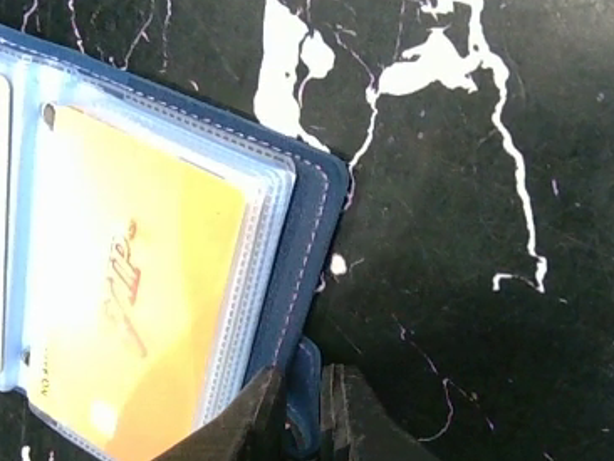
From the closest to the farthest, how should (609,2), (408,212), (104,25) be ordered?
(609,2), (408,212), (104,25)

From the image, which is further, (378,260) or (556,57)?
(378,260)

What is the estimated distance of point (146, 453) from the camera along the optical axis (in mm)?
167

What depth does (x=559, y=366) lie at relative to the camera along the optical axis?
0.126 m

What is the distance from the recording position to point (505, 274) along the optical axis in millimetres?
127

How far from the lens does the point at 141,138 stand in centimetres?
14.7

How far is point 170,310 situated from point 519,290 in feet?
0.255

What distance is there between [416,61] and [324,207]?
0.111ft

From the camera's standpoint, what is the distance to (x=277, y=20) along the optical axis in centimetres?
14.0

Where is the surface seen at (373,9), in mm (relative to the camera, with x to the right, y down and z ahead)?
(13, -42, 130)

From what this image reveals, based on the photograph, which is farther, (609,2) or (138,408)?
(138,408)

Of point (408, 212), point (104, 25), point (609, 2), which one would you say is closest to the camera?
point (609, 2)

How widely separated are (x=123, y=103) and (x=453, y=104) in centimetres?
7.3

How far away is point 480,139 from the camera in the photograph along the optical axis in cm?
12.5

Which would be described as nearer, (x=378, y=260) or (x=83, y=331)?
(x=378, y=260)

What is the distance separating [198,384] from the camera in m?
0.154

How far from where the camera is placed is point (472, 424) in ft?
0.449

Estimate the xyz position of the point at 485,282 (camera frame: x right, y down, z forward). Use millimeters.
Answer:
(36, 10, 130)

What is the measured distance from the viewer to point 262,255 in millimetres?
140

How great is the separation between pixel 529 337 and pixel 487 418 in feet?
0.068

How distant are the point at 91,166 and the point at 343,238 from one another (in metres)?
0.060

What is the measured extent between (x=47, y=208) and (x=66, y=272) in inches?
0.63

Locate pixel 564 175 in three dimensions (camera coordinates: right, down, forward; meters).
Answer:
(0.047, -0.010, 0.119)
